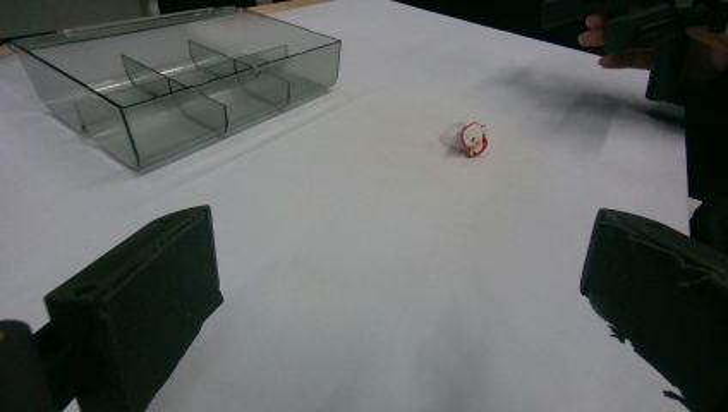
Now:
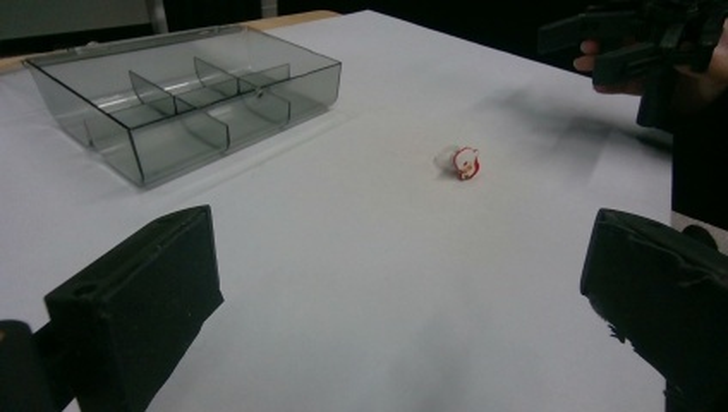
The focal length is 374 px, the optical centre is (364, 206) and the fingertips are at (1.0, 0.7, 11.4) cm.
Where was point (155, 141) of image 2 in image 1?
[150, 124]
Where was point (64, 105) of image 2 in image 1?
[55, 90]
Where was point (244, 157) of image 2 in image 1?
[243, 139]
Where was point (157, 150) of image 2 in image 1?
[152, 133]
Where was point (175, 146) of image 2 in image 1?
[172, 129]
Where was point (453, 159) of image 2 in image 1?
[460, 136]
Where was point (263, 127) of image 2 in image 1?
[262, 109]
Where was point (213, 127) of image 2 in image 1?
[211, 110]
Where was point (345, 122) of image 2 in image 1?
[347, 103]
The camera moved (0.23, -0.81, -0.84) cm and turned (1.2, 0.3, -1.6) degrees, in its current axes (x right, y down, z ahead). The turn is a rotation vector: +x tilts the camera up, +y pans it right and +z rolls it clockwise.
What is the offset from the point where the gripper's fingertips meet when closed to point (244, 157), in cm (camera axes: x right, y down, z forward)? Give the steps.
In image 1: (243, 139)
Lens distortion: small
Corrected for the turn = (243, 139) rotated by (-1.2, -0.3, 1.6) degrees = (243, 144)
Parallax in y = 144 - 157 = -13 px
Pixels from centre = 144 - 206 = -62 px
Depth = (focal length * move down - pixels from centre * move ahead) / parallax = (374 * (-0.81) - (-62) * (-0.84)) / (-13) = (-302.94 - 52.08) / (-13) = -355.02 / (-13) = 27.3 cm
Right of the camera = (x - centre x) * depth / focal length = (244 - 364) * 27.3 / 374 = -8.8 cm
Down from the camera = (y - centre y) * depth / focal length = (157 - 206) * 27.3 / 374 = -3.6 cm
From the fingertips = (right, down, depth) - fingertips = (-8.8, -3.6, 27.3) - (1.0, 0.7, 11.4) = (-9.8, -4.3, 15.9) cm
Would closing now pinch that exact spot? no
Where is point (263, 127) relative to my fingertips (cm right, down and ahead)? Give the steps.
In image 1: (262, 109)
Lens distortion: small
Corrected for the turn = (262, 109) rotated by (-1.2, -0.3, 1.6) degrees = (263, 114)
Parallax in y = 114 - 127 = -13 px
Pixels from centre = 114 - 206 = -92 px
Depth = (focal length * move down - pixels from centre * move ahead) / parallax = (374 * (-0.81) - (-92) * (-0.84)) / (-13) = (-302.94 - 77.28) / (-13) = -380.22 / (-13) = 29.2 cm
Right of the camera = (x - centre x) * depth / focal length = (263 - 364) * 29.2 / 374 = -7.9 cm
Down from the camera = (y - centre y) * depth / focal length = (127 - 206) * 29.2 / 374 = -6.2 cm
From the fingertips = (right, down, depth) - fingertips = (-7.9, -6.2, 29.2) - (1.0, 0.7, 11.4) = (-8.9, -6.9, 17.8) cm
Would closing now pinch that exact spot? no
